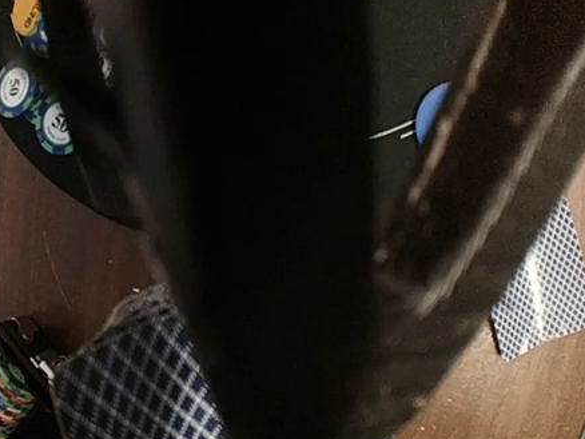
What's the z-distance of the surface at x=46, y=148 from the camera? 25.1 centimeters
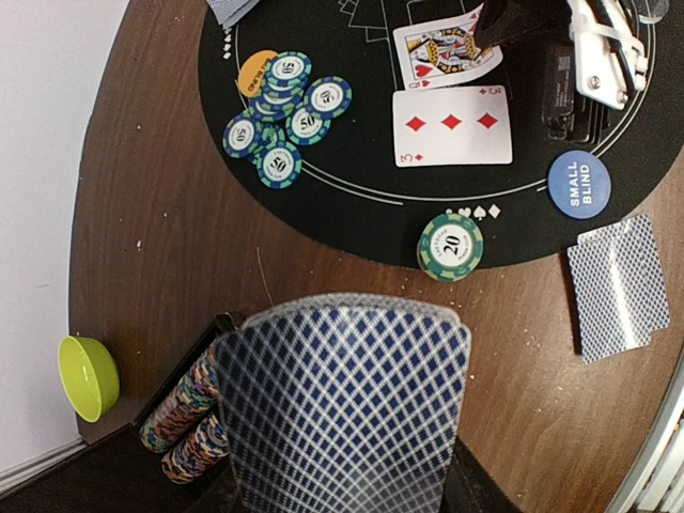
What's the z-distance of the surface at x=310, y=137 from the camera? 27.3 centimeters
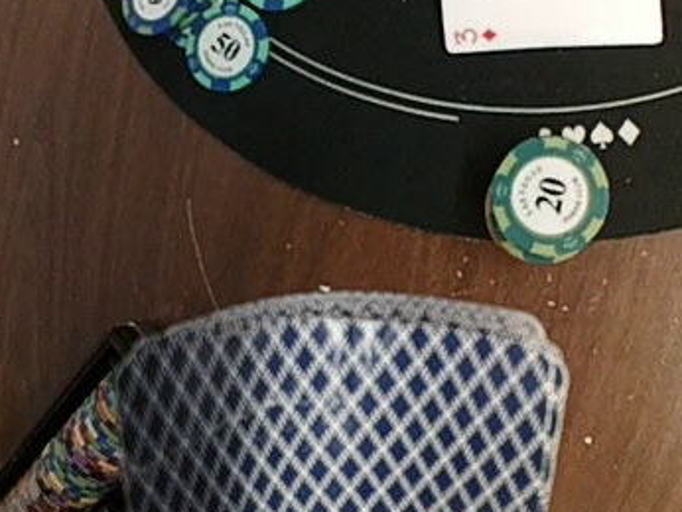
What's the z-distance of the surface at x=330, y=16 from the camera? 26.5 centimeters
